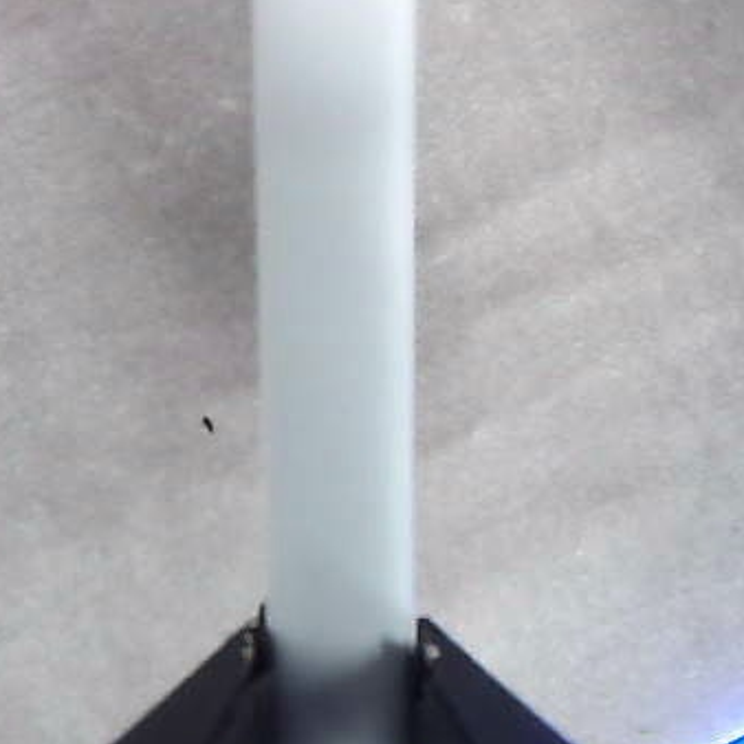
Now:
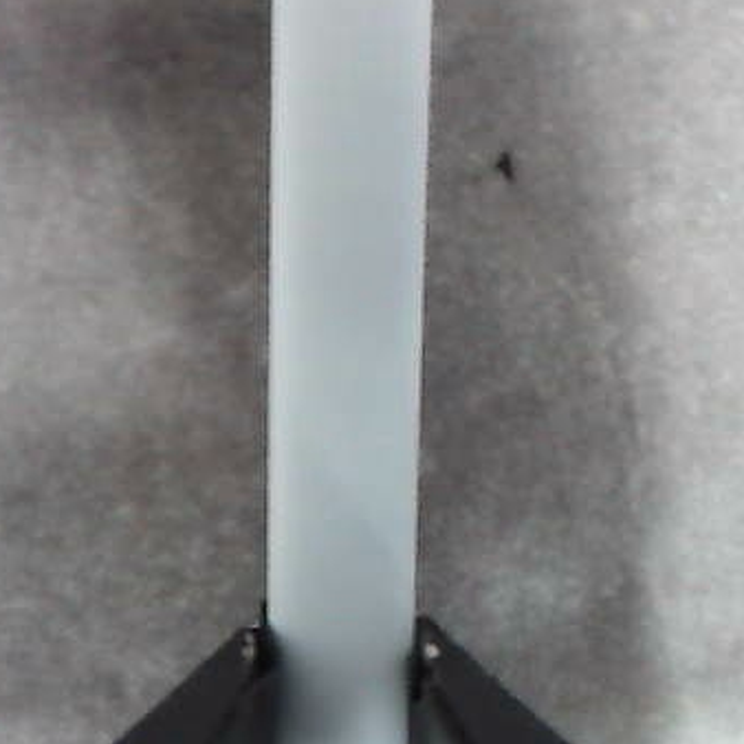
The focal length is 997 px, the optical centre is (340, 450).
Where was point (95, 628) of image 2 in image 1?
[152, 295]
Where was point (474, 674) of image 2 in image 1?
on the gripper
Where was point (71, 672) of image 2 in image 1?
[147, 315]
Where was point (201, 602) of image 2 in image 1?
[193, 273]
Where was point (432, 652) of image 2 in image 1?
on the gripper
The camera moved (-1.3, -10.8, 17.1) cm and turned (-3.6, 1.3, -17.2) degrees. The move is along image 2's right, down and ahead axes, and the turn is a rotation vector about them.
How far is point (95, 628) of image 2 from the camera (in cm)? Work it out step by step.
Same point in image 1: (152, 295)
Lens distortion: small
With the camera's turn undone = (152, 295) rotated by (3.6, -1.3, 17.2) degrees = (191, 177)
Shift in y = 177 − 628 = -451 px
Pixels from centre = 177 − 450 = -273 px
Depth = (focal length × move down − pixels from centre × move ahead) / shift = (997 × (-10.8) − (-273) × 17.1) / (-451) = (-10767.6 − (-4668.3)) / (-451) = -6099.3 / (-451) = 13.5 cm
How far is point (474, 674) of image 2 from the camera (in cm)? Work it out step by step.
Same point in image 1: it moves with the camera, so can't triangulate
Depth ≈ 11.2 cm
